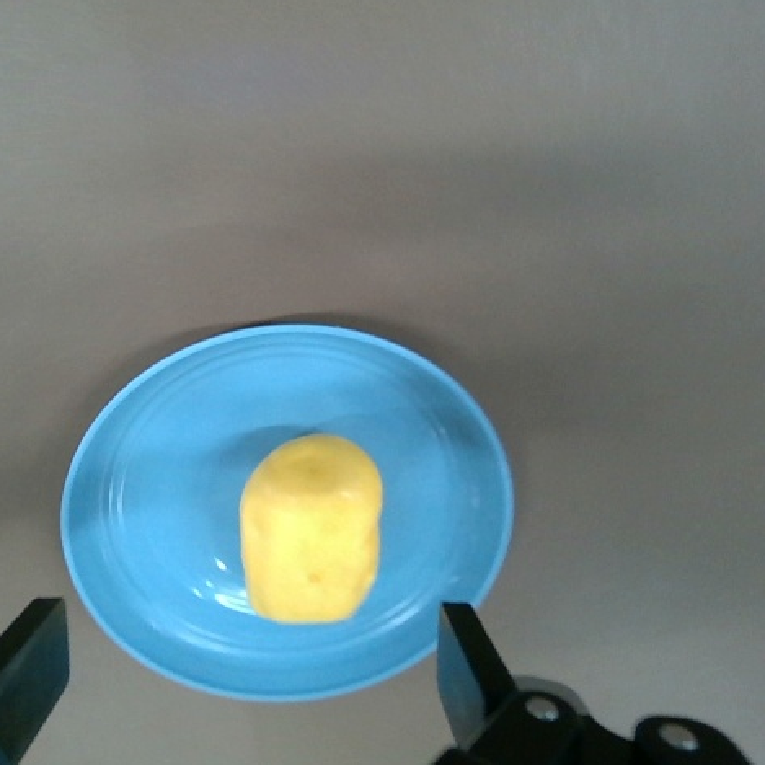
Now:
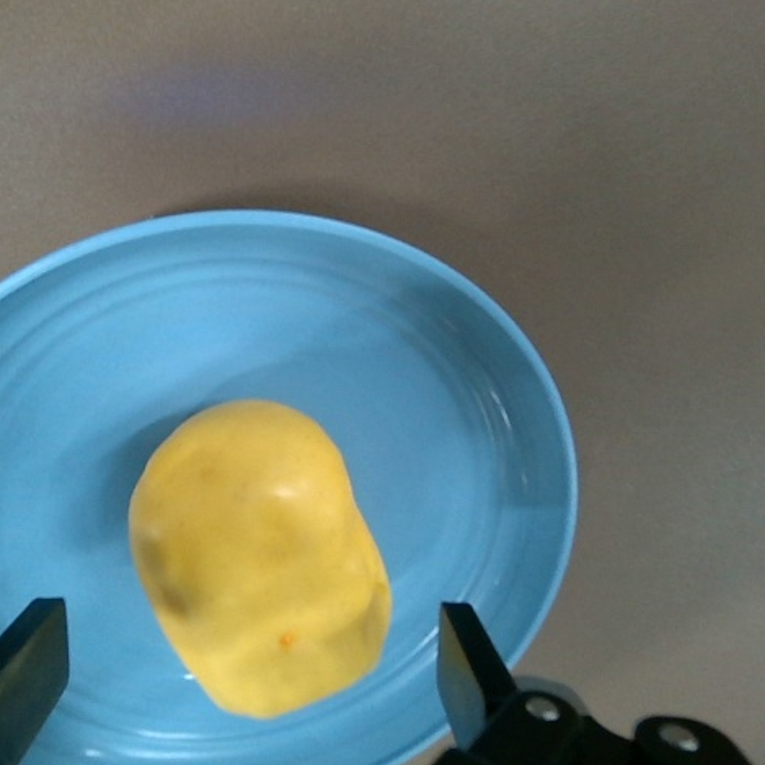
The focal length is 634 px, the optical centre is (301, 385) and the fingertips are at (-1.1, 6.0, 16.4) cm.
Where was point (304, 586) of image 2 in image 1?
[339, 550]
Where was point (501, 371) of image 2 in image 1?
[475, 446]
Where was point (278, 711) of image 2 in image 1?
[292, 621]
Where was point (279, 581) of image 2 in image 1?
[326, 543]
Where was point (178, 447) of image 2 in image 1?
[295, 450]
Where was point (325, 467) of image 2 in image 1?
[371, 487]
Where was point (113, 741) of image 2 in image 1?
[172, 623]
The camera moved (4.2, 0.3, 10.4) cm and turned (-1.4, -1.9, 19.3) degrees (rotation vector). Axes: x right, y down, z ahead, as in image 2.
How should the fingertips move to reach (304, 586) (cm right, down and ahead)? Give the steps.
In image 1: (339, 550)
Lens distortion: small
Without the rotation = (339, 550) rotated by (1.4, 1.9, -19.3) degrees = (409, 509)
Shift in x = 409 − 304 = 105 px
Pixels from centre = 409 − 301 = 108 px
Depth = (focal length × move right − pixels from centre × move ahead) ÷ shift = (634 × 4.2 − 108 × 10.4) ÷ 105 = (2662.8 − 1123.2) ÷ 105 = 1539.6 ÷ 105 = 14.7 cm
Right of the camera = (x − centre x) × depth ÷ focal length = (304 − 301) × 14.7 ÷ 634 = 0.1 cm
Down from the camera = (y − centre y) × depth ÷ focal length = (586 − 385) × 14.7 ÷ 634 = 4.7 cm
From the fingertips = (right, down, depth) − fingertips = (0.1, 4.7, 14.7) − (-1.1, 6.0, 16.4) = (1.2, -1.3, -1.7) cm
Is that point where the fingertips would close? maybe
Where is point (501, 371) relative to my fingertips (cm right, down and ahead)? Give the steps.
In image 1: (475, 446)
Lens distortion: small
Without the rotation = (475, 446) rotated by (1.4, 1.9, -19.3) degrees = (505, 366)
Shift in y = 366 − 371 = -5 px, too small to triangulate
Estimated depth ≈ 17.9 cm
Right of the camera = (x − centre x) × depth ÷ focal length = (501 − 301) × 17.9 ÷ 634 = 5.6 cm
Down from the camera = (y − centre y) × depth ÷ focal length = (371 − 385) × 17.9 ÷ 634 = -0.4 cm
From the fingertips = (right, down, depth) − fingertips = (5.6, -0.4, 17.9) − (-1.1, 6.0, 16.4) = (6.7, -6.4, 1.5) cm
Is that point where the fingertips would close? no
